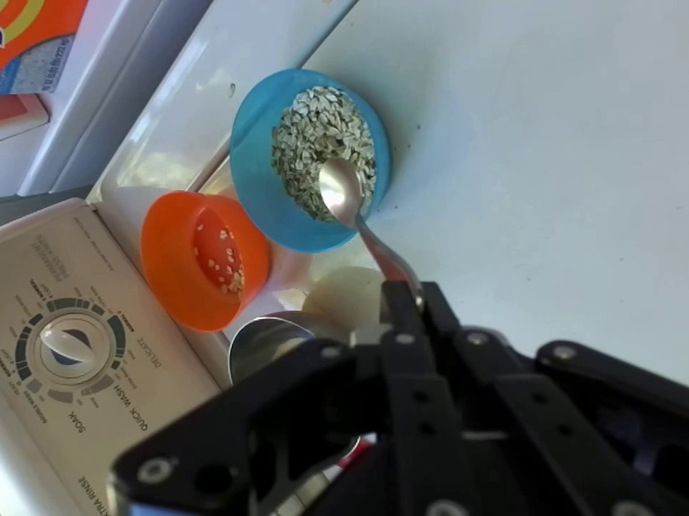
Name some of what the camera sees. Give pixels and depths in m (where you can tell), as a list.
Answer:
- silver spoon (340, 190)
- blue bowl (258, 157): 0.378 m
- orange bowl (172, 265): 0.469 m

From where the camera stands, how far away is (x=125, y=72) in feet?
1.70

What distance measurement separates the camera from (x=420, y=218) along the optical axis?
14.47 inches

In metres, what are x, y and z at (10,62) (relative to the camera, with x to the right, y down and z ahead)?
(-0.295, -0.173, 0.449)

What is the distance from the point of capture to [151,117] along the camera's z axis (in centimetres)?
46.1

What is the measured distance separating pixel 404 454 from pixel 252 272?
1.124ft

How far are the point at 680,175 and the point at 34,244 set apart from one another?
0.50 meters

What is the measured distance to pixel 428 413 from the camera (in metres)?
0.09

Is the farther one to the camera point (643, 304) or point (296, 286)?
point (296, 286)

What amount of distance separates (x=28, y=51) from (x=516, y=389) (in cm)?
51.4

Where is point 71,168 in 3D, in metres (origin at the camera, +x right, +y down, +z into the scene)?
(-0.325, -0.106, 0.609)

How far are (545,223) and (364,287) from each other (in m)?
0.14

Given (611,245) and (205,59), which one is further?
(205,59)

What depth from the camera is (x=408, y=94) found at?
13.70 inches

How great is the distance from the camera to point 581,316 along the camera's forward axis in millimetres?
335

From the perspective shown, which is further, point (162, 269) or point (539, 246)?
point (162, 269)

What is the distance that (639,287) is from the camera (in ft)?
1.03

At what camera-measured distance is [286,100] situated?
35.9 cm
